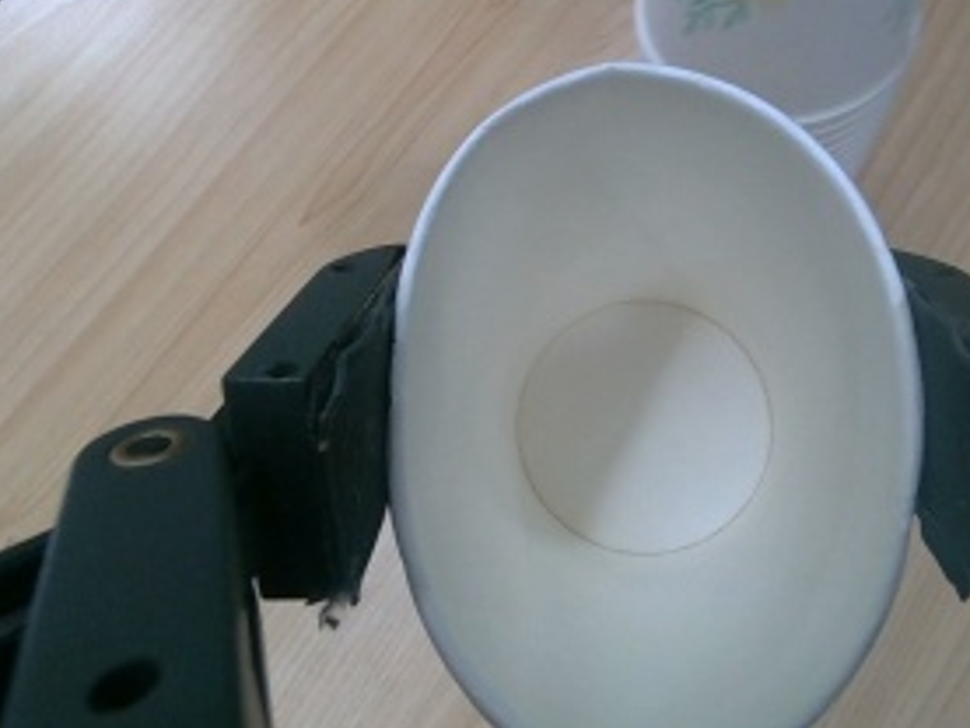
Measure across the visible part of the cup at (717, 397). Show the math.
Real size ≈ 6.3 cm
Edge pixels: (393, 397), (919, 397)
Apparent size = 919 - 393 = 526 px
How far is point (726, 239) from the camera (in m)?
0.115
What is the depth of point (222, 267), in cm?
30.0
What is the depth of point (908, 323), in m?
0.091
